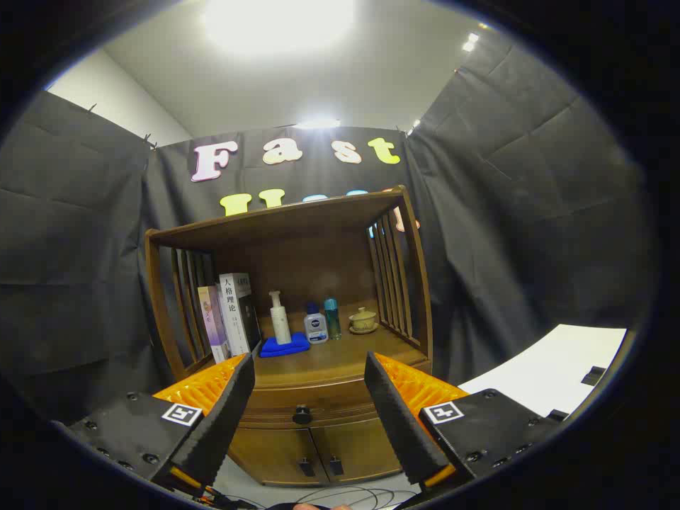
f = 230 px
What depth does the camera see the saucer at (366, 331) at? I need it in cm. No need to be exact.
66 cm
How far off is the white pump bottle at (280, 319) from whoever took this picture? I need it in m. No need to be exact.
0.62 m
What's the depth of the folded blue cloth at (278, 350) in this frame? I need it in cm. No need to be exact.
55 cm
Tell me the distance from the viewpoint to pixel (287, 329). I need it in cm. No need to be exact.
63 cm
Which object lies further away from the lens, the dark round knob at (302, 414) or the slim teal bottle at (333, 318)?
the slim teal bottle
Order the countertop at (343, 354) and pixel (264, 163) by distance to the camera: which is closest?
the countertop at (343, 354)
